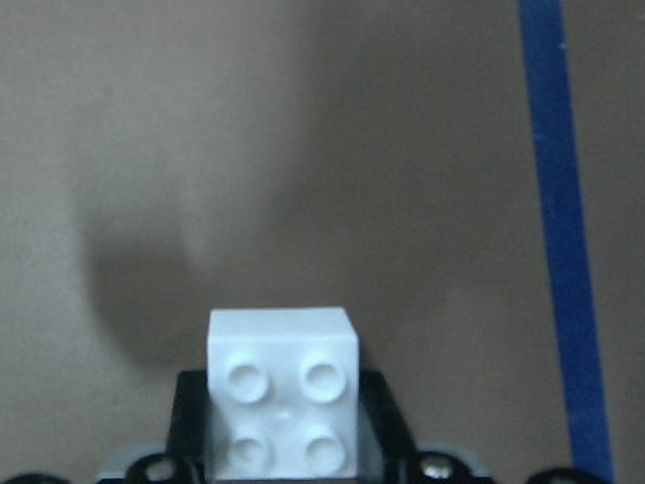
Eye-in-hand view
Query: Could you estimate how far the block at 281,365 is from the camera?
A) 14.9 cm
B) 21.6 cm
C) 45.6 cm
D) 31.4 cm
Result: A) 14.9 cm
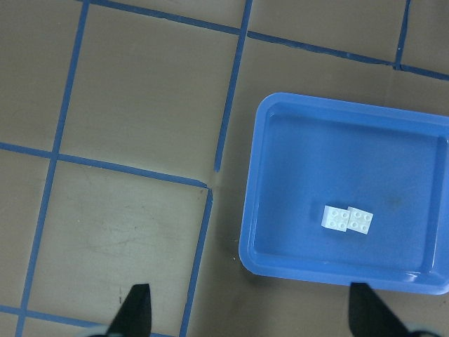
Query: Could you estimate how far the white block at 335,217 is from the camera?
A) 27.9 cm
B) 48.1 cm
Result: B) 48.1 cm
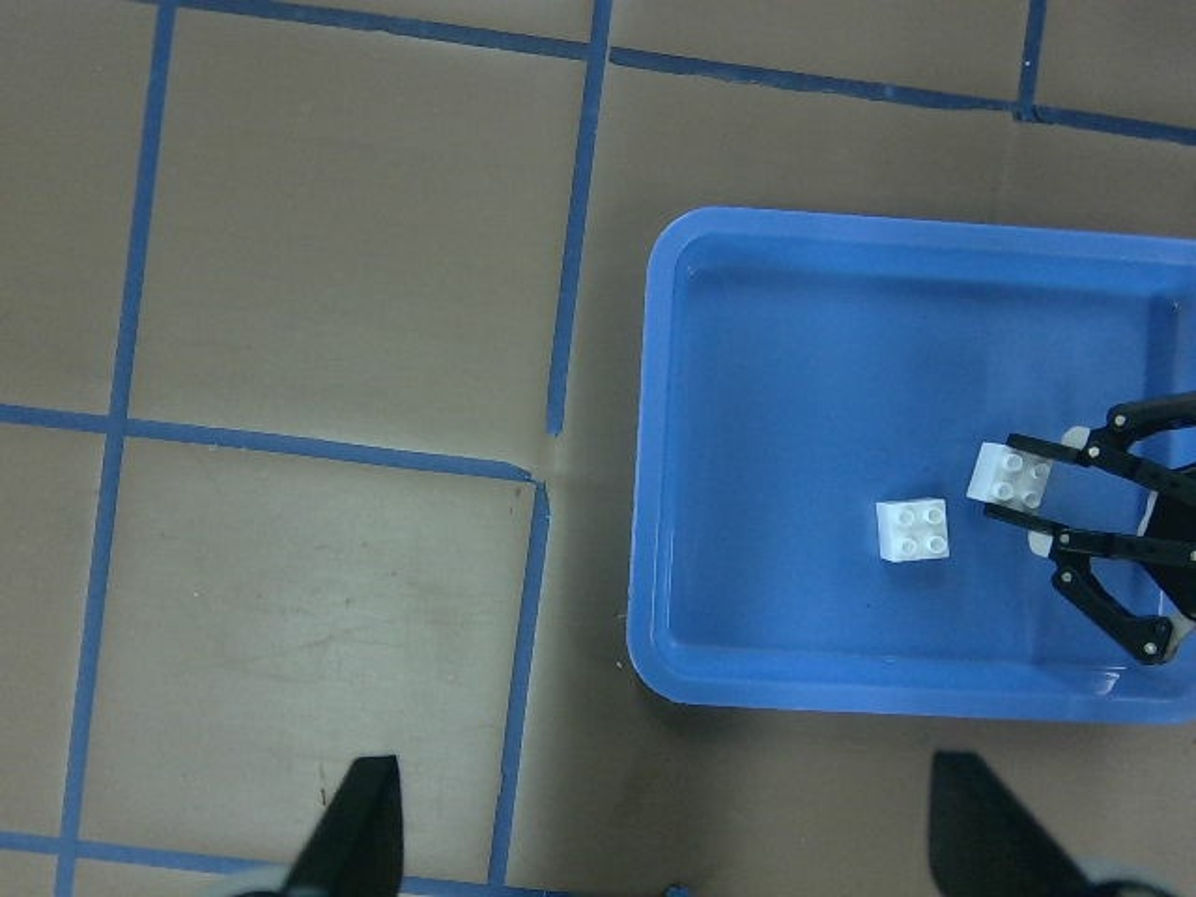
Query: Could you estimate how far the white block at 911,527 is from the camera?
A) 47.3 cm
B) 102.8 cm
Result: A) 47.3 cm
